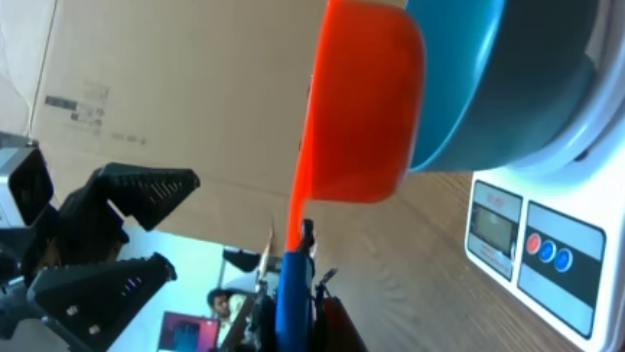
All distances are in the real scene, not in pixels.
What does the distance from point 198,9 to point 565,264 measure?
94.7 centimetres

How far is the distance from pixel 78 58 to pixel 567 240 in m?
1.05

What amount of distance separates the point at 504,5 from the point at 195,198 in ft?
3.29

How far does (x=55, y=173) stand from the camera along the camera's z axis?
1075 millimetres

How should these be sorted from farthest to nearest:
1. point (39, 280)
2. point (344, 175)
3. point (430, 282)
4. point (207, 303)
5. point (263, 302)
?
point (207, 303), point (430, 282), point (39, 280), point (344, 175), point (263, 302)

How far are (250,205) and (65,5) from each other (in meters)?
0.61

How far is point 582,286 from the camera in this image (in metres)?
0.24

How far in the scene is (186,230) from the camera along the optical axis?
3.690 ft

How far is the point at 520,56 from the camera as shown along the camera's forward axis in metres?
0.20

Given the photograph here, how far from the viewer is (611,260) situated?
22.0 cm

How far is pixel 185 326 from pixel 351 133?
11.323ft

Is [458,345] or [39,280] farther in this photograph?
[458,345]

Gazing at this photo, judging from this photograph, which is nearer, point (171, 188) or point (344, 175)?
point (344, 175)

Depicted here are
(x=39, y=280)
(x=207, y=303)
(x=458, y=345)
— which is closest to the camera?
(x=39, y=280)

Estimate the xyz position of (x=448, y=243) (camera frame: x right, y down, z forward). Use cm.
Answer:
(12.5, 6.1, 43.7)

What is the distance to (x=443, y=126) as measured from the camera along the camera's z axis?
329 mm

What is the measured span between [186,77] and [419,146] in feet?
2.77

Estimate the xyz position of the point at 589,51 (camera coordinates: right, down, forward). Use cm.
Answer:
(12.5, -5.6, 20.8)

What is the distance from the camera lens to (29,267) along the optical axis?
31.5 centimetres

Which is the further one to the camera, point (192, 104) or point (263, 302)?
point (192, 104)

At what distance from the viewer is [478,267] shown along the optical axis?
0.38 metres

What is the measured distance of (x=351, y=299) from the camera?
28.14 inches

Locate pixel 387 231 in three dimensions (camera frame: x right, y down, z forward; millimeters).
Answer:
(98, 71, 616)
